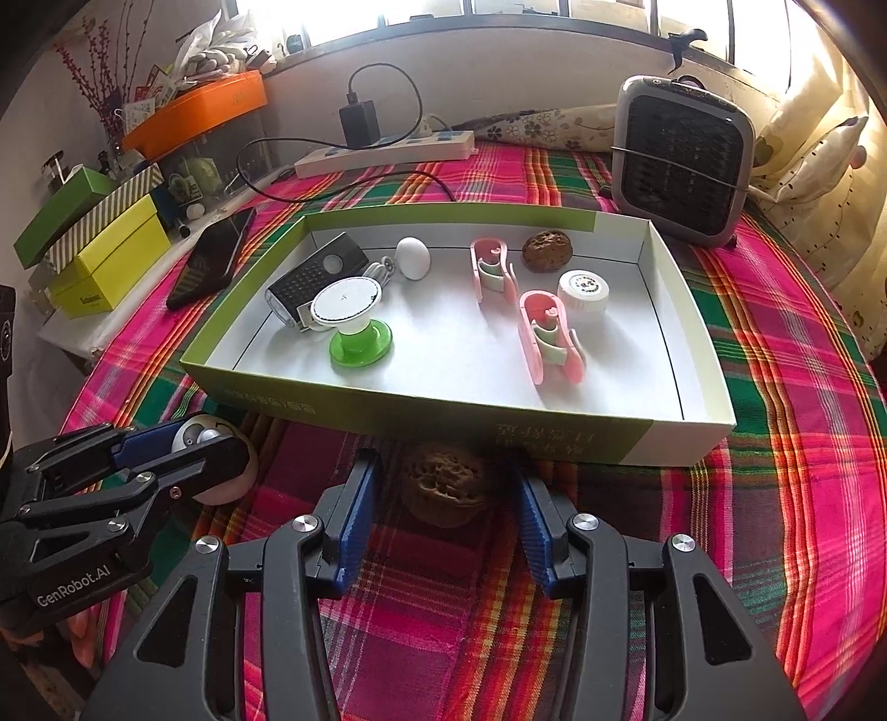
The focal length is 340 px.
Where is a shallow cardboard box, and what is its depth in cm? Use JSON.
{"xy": [687, 439], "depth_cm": 9.5}
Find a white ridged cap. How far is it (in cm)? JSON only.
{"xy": [581, 290], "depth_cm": 15.5}
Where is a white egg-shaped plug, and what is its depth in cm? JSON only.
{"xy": [413, 258], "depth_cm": 18.8}
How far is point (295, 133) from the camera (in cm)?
47.1
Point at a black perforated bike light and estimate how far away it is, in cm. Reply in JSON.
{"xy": [311, 277], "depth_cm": 18.3}
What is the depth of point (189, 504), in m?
0.125
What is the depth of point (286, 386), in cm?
12.1
